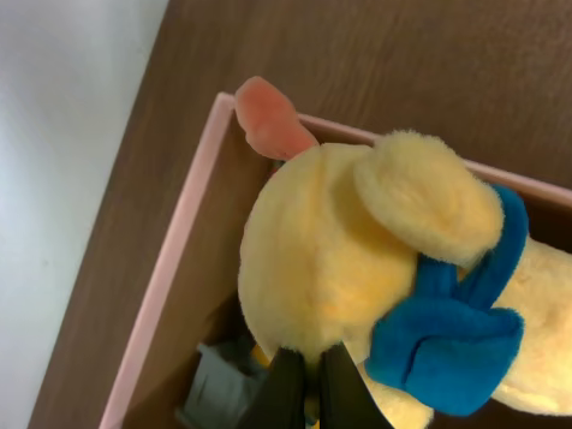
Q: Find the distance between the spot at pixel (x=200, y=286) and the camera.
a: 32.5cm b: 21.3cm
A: b: 21.3cm
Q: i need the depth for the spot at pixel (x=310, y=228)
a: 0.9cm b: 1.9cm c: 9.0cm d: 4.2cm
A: c: 9.0cm
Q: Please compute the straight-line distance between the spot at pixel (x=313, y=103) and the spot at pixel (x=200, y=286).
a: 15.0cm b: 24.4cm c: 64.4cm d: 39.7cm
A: a: 15.0cm
